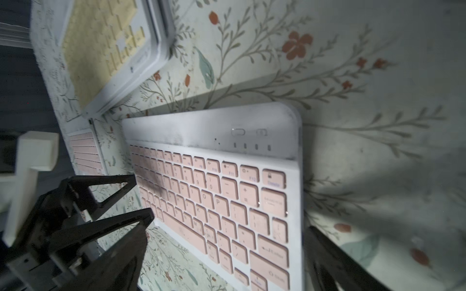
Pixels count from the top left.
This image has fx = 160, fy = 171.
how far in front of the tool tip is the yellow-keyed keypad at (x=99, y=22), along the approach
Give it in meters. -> ~0.141 m
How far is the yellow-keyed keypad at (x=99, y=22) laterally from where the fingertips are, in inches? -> 5.2 in to the left
